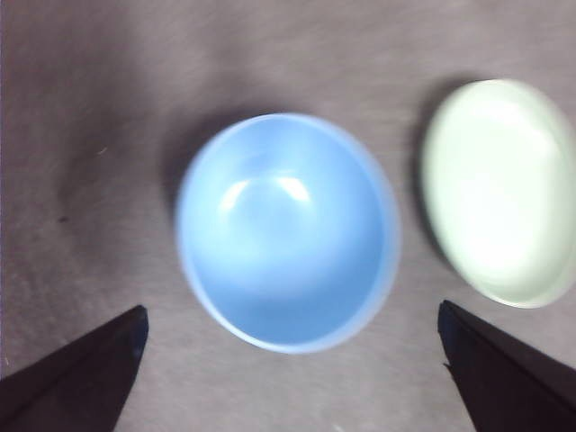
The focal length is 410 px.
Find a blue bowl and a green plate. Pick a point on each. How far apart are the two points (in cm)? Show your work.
Blue bowl: at (289, 227), depth ~ 28.9 cm
Green plate: at (499, 157), depth ~ 38.8 cm
Gap in the image plane ~ 20.7 cm
Depth gap = 38.8 - 28.9 = 9.9 cm
Total distance = sqrt(gap in the image plane**2 + depth gap**2) = sqrt(20.7**2 + 9.9**2) = 22.9 cm
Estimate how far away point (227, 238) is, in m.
0.275
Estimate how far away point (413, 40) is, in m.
0.369
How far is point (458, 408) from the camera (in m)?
0.340
